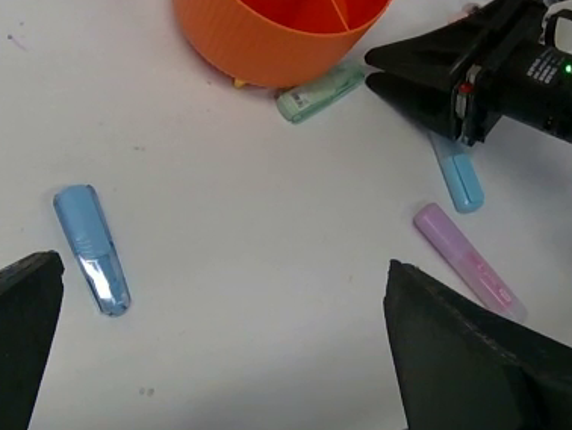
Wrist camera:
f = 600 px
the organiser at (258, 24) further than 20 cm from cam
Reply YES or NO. YES
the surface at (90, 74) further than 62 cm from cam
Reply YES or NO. NO
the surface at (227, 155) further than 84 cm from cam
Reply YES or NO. NO
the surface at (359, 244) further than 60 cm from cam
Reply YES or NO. NO
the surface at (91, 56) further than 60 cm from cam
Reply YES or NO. NO
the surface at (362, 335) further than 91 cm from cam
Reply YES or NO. NO
